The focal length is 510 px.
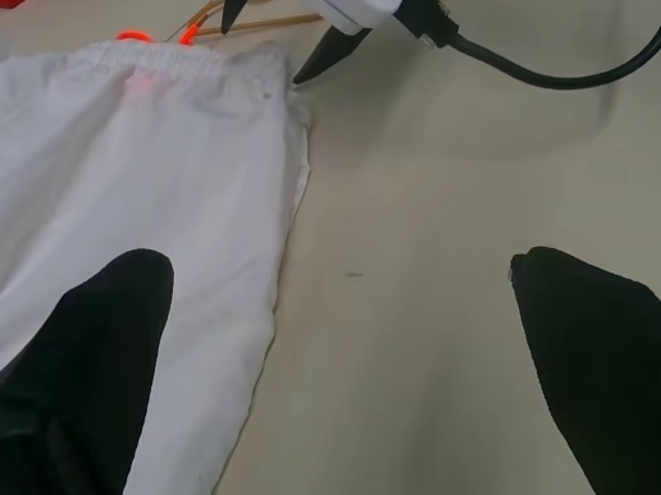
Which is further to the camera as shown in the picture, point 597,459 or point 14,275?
point 14,275

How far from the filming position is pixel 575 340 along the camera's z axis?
8.0 centimetres

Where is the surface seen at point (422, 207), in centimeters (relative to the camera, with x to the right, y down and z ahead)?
(4.0, -1.7, 22.4)

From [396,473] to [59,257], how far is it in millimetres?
169

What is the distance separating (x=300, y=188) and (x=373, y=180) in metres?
0.03

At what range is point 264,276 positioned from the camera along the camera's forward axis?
8.29 inches

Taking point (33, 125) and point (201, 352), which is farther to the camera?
point (33, 125)

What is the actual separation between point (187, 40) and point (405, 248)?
0.21m

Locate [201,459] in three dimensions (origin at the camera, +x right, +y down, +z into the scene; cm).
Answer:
(-4.4, 7.2, 17.1)

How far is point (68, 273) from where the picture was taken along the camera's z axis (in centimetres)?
21.7

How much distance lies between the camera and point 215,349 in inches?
7.61

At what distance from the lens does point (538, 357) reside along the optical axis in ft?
0.30

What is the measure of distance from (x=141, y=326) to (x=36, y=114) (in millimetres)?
257

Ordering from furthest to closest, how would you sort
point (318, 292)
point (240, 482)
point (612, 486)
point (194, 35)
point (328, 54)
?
point (194, 35), point (328, 54), point (318, 292), point (240, 482), point (612, 486)

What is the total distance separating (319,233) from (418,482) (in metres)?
0.10

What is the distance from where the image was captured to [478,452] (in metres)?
0.16

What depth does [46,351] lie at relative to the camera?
0.207 ft

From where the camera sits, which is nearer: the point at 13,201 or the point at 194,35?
the point at 13,201

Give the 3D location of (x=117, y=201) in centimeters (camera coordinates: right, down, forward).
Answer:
(-10.3, -2.2, 23.9)

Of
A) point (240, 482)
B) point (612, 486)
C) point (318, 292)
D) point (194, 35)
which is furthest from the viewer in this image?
point (194, 35)

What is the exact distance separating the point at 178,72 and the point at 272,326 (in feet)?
0.58

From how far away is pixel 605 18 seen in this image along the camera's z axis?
29.4 cm

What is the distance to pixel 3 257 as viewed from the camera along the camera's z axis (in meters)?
0.23
